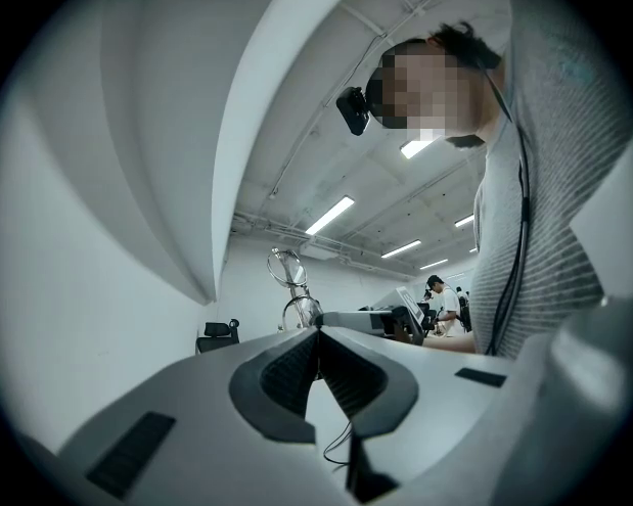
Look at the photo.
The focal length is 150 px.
> Between the spot at pixel (208, 234) and the spot at pixel (350, 197), what's closest to the camera?
The spot at pixel (208, 234)
> How far away does the spot at pixel (262, 267) sit from the point where this was shot? Give it in meters.
Around 3.37 m
> Distance from the spot at pixel (262, 267) to the spot at pixel (350, 197)? Give it in meters.
Around 2.39 m
> Work out how far the spot at pixel (450, 208) is from the camera's viewpoint. Give it in meters.
Around 2.93 m
> Depth estimate for the spot at pixel (387, 185), please. Give it in meters.
Around 2.53 m
> Please report the distance between the lens and the spot at pixel (265, 312). Give it in meters.
Around 3.03 m
> Distance between the spot at pixel (387, 185) and the spot at pixel (265, 312) please
Give it in meters.
Around 3.45 m
